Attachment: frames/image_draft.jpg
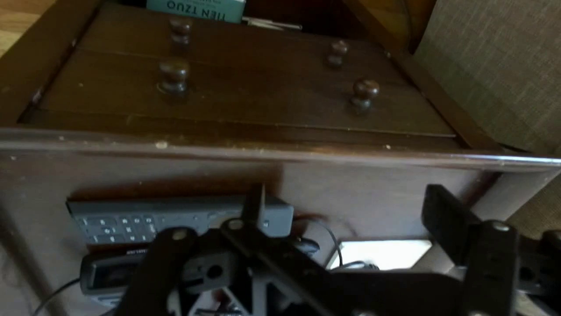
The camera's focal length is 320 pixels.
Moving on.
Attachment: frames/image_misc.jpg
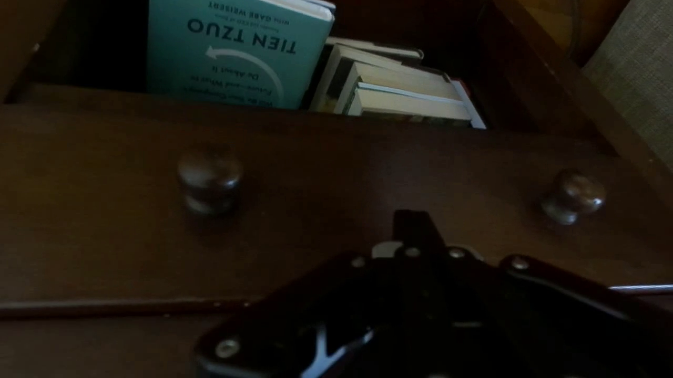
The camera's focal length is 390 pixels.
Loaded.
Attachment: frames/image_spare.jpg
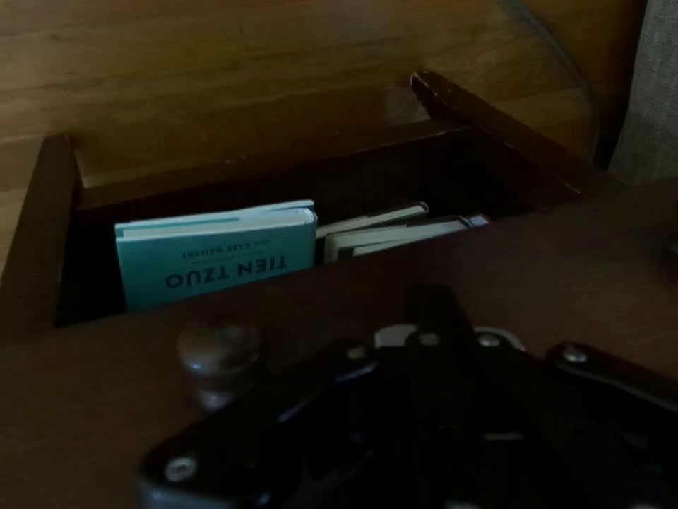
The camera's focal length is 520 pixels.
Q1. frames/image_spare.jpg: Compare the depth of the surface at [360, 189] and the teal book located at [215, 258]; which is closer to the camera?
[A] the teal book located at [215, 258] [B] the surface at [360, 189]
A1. A

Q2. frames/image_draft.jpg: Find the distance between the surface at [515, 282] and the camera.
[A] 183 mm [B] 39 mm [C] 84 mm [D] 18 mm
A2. C

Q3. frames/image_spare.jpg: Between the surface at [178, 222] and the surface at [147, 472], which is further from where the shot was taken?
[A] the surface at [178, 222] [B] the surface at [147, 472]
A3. A

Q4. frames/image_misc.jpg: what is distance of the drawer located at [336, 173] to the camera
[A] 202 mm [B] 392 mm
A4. A

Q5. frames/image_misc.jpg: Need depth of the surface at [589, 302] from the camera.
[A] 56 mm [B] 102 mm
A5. B

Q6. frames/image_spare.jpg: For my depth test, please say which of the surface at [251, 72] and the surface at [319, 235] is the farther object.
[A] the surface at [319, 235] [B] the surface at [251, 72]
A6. B

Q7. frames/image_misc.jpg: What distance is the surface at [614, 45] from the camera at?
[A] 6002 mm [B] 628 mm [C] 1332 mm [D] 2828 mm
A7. B

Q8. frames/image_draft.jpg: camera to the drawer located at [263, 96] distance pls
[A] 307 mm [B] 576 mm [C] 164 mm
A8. A

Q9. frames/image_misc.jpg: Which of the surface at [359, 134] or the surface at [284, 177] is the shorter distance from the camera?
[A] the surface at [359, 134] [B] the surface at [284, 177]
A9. B

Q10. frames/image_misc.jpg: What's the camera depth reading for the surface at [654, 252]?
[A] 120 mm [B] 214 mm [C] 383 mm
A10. B

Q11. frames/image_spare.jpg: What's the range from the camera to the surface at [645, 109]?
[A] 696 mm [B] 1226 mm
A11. A

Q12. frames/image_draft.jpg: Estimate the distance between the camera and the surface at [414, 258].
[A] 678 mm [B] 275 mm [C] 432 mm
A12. C

